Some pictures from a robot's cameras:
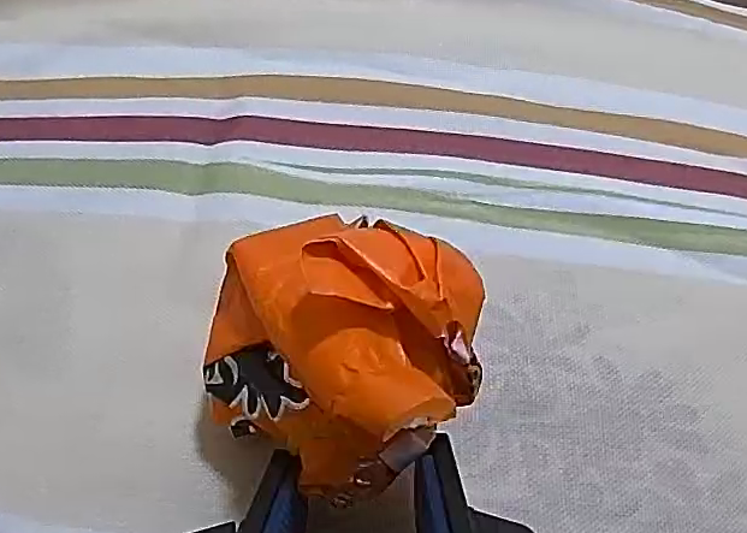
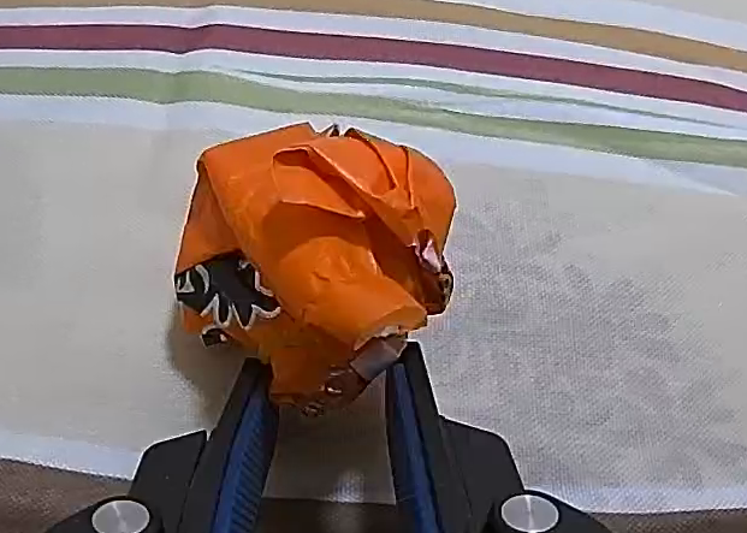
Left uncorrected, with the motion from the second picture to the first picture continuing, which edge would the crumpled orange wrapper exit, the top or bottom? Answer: Bottom
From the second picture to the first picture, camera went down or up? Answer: Up
